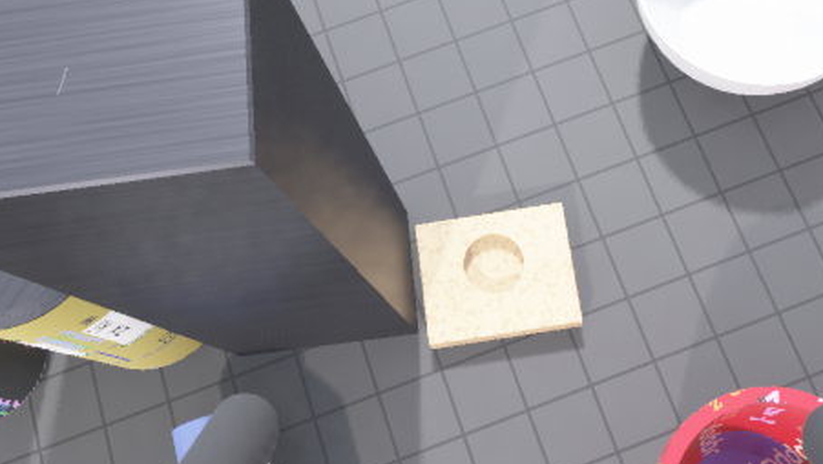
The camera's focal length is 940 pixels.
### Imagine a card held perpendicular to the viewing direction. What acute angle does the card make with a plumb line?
74 degrees

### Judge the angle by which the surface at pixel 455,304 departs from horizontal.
0 degrees

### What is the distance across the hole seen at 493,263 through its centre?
25 mm

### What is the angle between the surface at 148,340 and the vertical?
0 degrees

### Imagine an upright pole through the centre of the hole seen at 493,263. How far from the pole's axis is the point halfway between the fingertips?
75 mm

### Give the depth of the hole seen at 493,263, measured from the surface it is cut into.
7 mm

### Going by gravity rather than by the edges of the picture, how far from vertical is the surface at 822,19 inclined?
38 degrees

